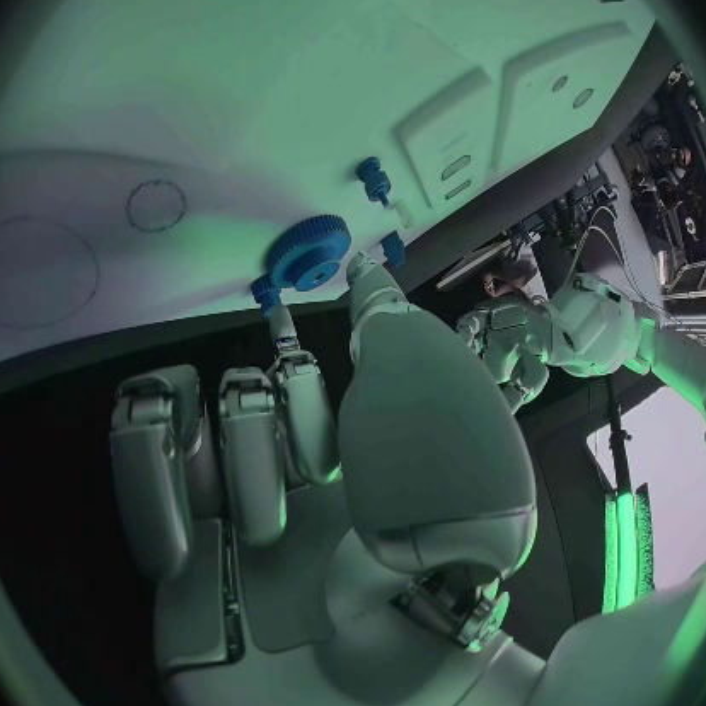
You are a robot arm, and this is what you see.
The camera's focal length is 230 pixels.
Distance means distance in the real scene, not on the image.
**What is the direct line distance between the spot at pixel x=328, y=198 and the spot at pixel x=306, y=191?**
Around 1.8 cm.

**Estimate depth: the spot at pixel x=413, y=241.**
Around 26.5 cm.

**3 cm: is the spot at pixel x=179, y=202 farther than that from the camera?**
Yes.

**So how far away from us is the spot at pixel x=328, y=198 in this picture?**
Around 11.9 cm.

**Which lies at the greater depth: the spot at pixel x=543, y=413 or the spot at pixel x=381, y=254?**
The spot at pixel x=543, y=413.

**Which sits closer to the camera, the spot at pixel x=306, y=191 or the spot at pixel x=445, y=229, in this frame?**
The spot at pixel x=306, y=191.

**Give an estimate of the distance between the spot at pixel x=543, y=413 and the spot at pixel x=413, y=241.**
Around 329.7 cm.

